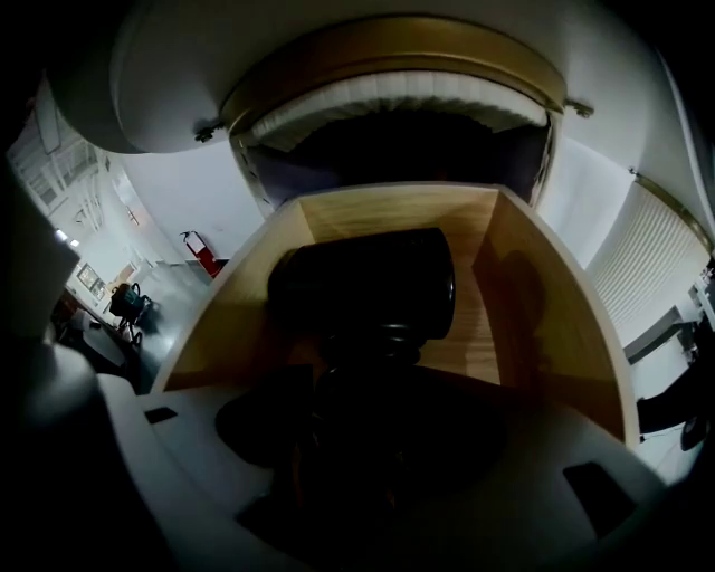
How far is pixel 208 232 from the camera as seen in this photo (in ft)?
3.093

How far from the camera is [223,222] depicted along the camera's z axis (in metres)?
0.838

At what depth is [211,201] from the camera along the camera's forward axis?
73.8cm

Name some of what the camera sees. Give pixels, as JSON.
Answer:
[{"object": "black hair dryer", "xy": [363, 285]}, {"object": "wooden drawer", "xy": [542, 303]}]
